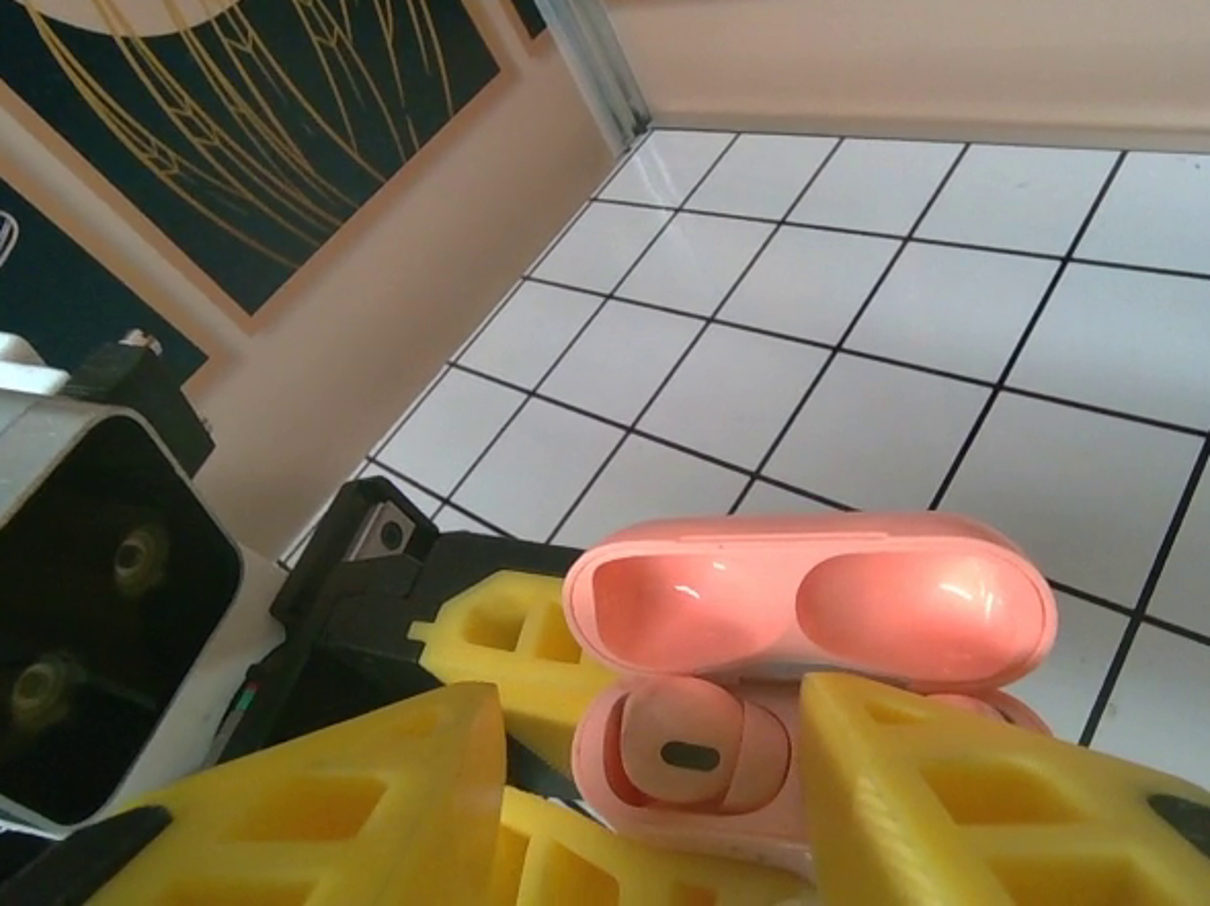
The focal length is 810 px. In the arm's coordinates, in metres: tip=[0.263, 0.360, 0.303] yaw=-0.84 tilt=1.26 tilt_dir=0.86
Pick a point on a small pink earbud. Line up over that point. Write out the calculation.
Small pink earbud: pixel (698, 747)
Going straight down, the gripper lands at: (693, 765)
Offset right in the image ≈ 0.001 m
Offset up in the image ≈ 0.004 m
Image right, in the arm's axes = (cos(yaw), sin(yaw)) = (cos(-0.84), sin(-0.84)) = (0.667, -0.745)
Image up, in the arm's axes = (-sin(yaw), cos(yaw)) = (0.745, 0.667)
Move = offset right × image right + offset up × image up = 0.001 × (0.667, -0.745) + 0.004 × (0.745, 0.667) = (0.004, 0.002) m
Goal = tip + move = (0.263, 0.360) + (0.004, 0.002) = (0.267, 0.362) m
Length of the move = √(0.004² + 0.002²) = 0.004 m
Lined up before moving (within 0.02 m)? 0.004 < 0.02, so yes
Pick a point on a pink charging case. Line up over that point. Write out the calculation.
Pink charging case: pixel (925, 603)
Going straight down, the gripper lands at: (693, 765)
Offset right in the image ≈ 0.033 m
Offset up in the image ≈ 0.012 m
Image right, in the arm's axes = (cos(yaw), sin(yaw)) = (cos(-0.84), sin(-0.84)) = (0.667, -0.745)
Image up, in the arm's axes = (-sin(yaw), cos(yaw)) = (0.745, 0.667)
Move = offset right × image right + offset up × image up = 0.033 × (0.667, -0.745) + 0.012 × (0.745, 0.667) = (0.031, -0.017) m
Goal = tip + move = (0.263, 0.360) + (0.031, -0.017) = (0.294, 0.343) m
Length of the move = √(0.031² + (-0.017)²) = 0.035 m
Lined up before moving (within 0.02 m)? 0.035 ≥ 0.02, so no
